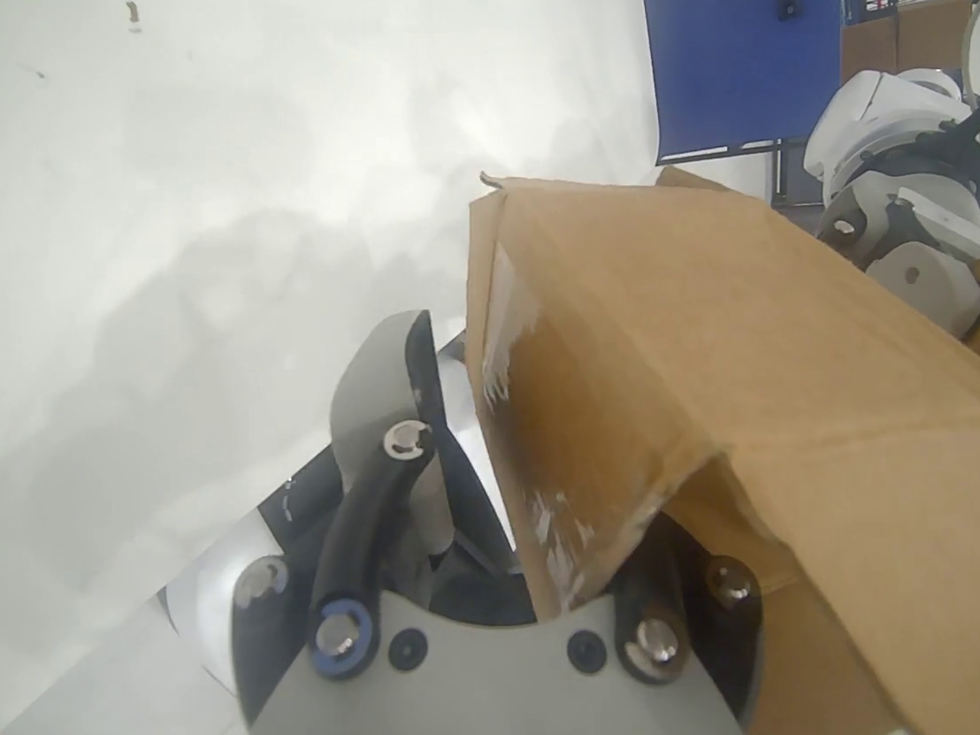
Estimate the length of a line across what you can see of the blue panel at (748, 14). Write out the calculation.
Physical size ≈ 21.1 cm
Edges: (647, 26), (841, 4)
Size in the image = √((841 - 647)² + (26 - 4)²) = 195 px
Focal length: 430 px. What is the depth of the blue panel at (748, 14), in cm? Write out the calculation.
Distance = focal length × physical size / size in the image = 430 × 21.1 / 195 = 46.5 cm
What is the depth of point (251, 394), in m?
0.207
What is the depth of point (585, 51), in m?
0.392
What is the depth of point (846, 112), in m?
0.255
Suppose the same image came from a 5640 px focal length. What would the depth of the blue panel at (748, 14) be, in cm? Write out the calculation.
Distance = focal length × physical size / size in the image = 5640 × 21.1 / 195 = 610.3 cm
